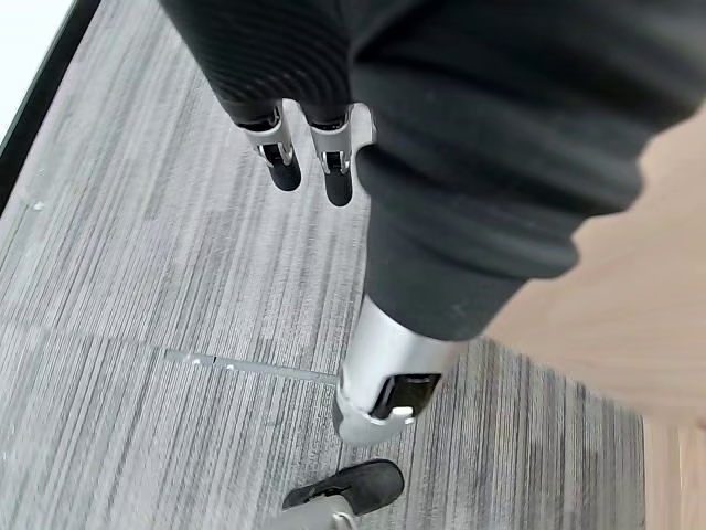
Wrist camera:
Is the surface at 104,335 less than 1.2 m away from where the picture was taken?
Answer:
Yes.
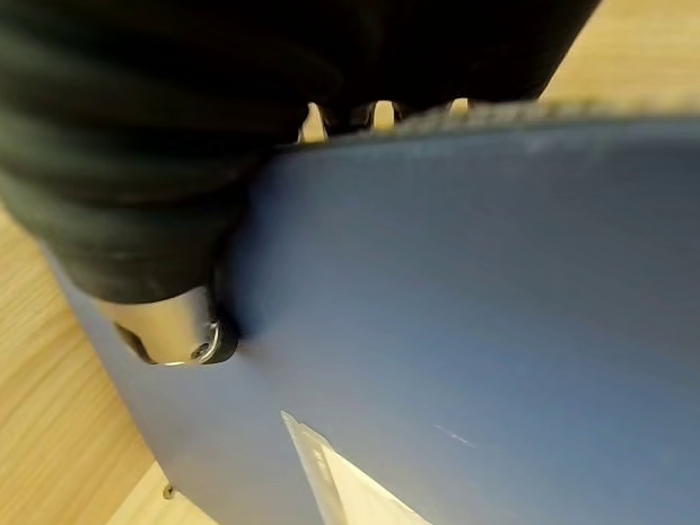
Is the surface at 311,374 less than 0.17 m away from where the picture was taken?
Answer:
Yes.
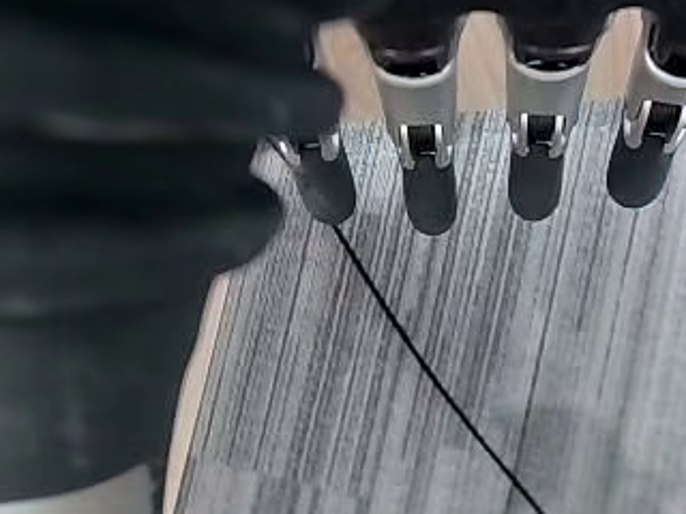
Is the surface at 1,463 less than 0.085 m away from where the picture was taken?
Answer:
Yes.
